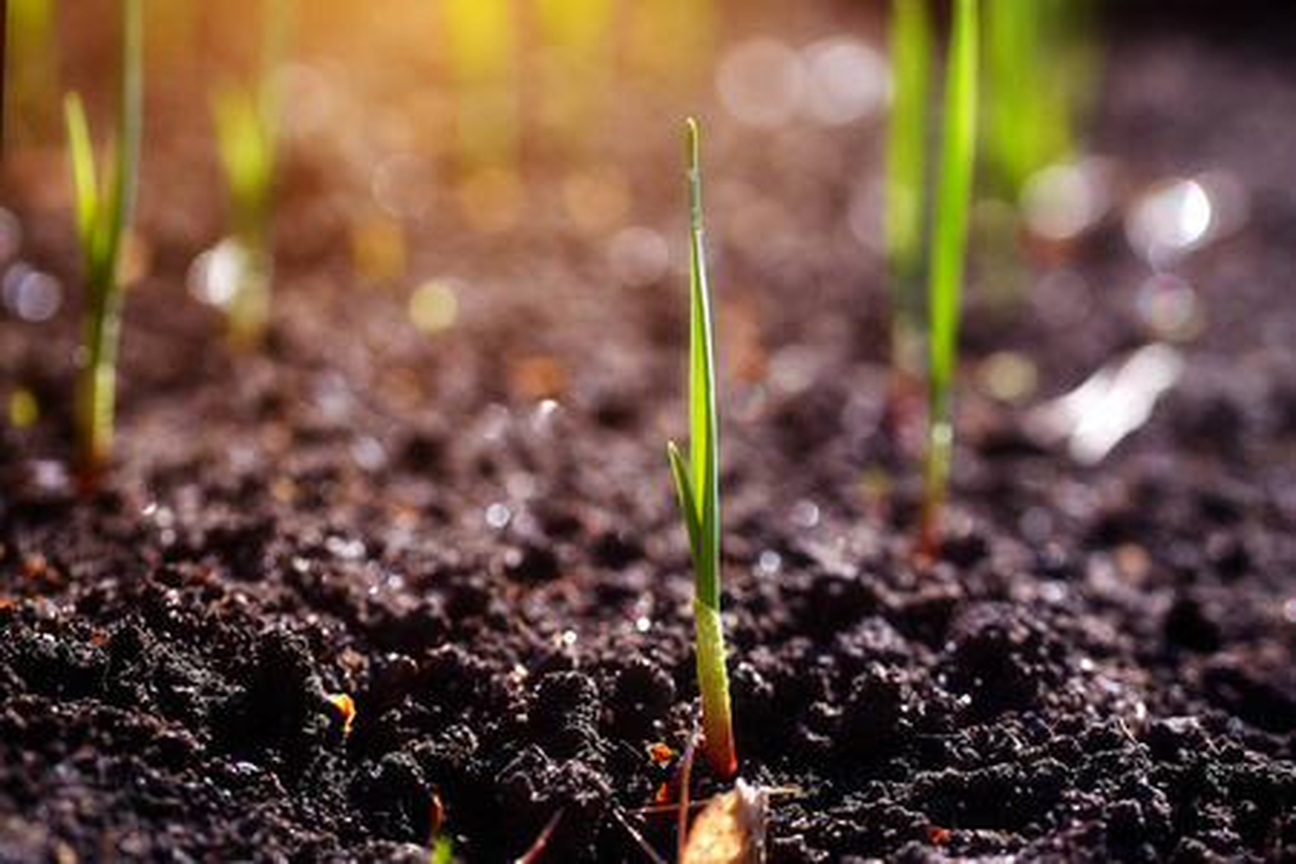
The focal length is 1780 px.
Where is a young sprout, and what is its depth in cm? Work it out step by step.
Pixel: (704, 502)
Endpoints: (692, 122), (721, 773)
Size in pixels = √((721 - 692)² + (773 - 122)²) = 652 px
Real size ≈ 10.0 cm
Depth = focal length · real size / size in pixels = 1780 · 10.0 / 652 = 27.3 cm
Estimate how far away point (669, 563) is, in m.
0.353
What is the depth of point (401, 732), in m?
0.291
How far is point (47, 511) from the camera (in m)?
0.345
